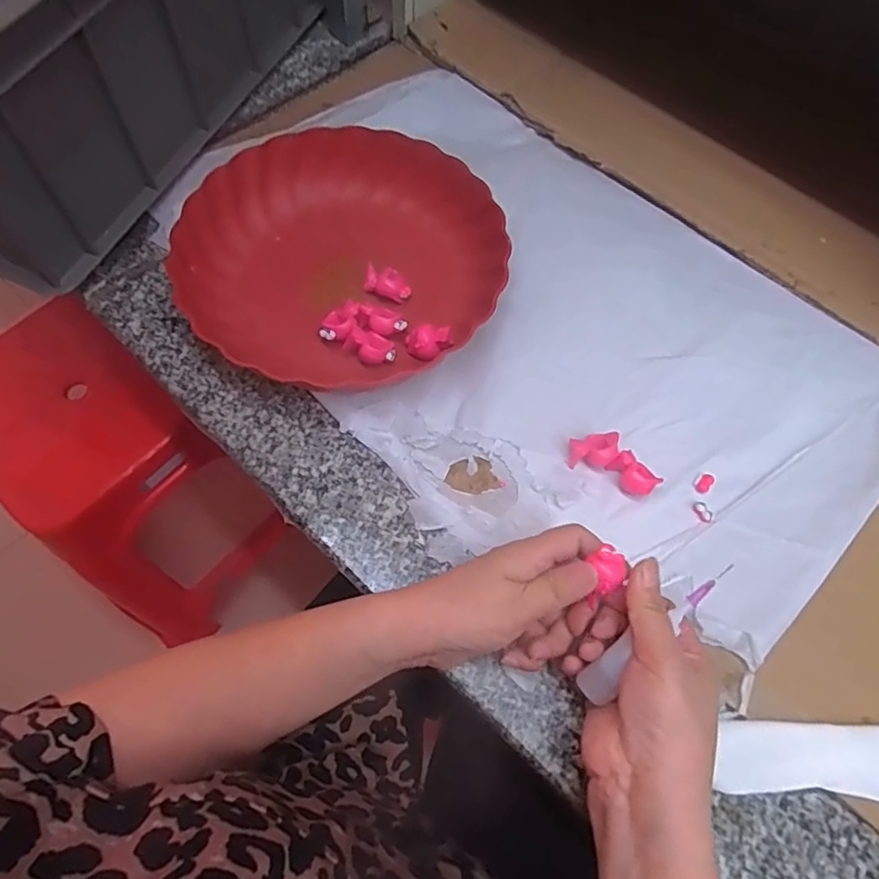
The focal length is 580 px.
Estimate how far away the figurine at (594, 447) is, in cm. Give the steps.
Endpoints: (567, 450), (618, 450)
Actual span ~ 3.5 cm
Apparent span = 618 - 567 = 51 px
Distance = focal length * actual span / apparent span = 580 * 3.5 / 51 = 39.8 cm
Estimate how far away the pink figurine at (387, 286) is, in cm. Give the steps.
Endpoints: (366, 275), (411, 292)
Actual span ~ 3.8 cm
Apparent span = sqrt((411 - 366)**2 + (292 - 275)**2) = 48 px
Distance = focal length * actual span / apparent span = 580 * 3.8 / 48 = 45.9 cm
